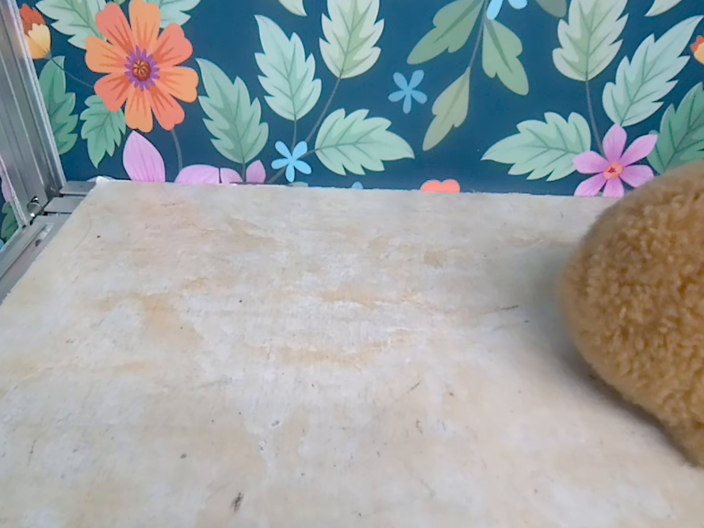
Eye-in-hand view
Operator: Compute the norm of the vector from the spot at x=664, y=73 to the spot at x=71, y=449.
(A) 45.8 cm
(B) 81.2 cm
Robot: A
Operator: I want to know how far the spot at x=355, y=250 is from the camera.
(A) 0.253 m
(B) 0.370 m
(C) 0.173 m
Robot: B
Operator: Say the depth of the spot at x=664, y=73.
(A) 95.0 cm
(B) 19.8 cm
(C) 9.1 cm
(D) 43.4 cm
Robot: D
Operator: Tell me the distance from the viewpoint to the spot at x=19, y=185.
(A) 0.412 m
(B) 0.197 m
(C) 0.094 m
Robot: A
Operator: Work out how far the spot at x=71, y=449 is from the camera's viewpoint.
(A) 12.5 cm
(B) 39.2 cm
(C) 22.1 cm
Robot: C
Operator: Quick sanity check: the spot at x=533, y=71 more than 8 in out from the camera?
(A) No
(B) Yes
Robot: B
